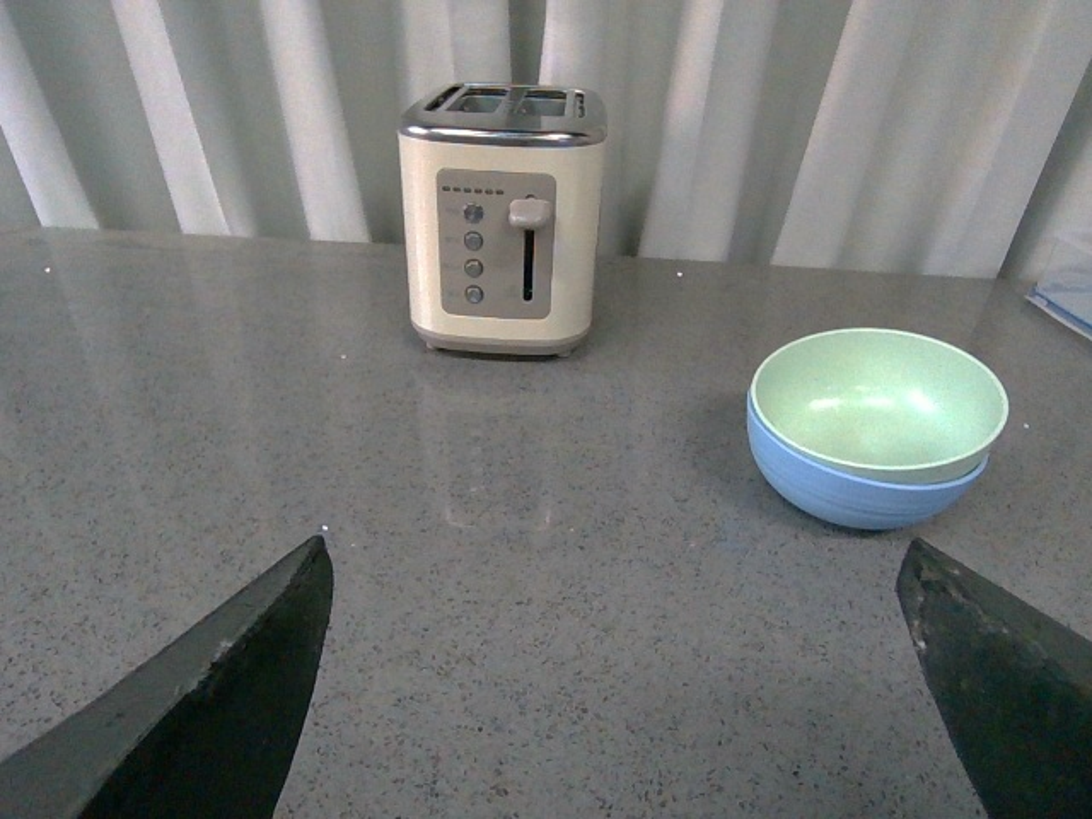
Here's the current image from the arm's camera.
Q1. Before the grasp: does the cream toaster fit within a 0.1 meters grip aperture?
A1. No.

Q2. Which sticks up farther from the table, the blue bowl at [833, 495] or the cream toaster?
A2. The cream toaster.

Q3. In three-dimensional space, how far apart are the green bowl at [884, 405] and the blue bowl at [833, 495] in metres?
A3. Approximately 0.118 meters.

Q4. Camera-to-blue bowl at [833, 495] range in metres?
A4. Approximately 0.369 meters.

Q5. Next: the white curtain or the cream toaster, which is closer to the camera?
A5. The cream toaster.

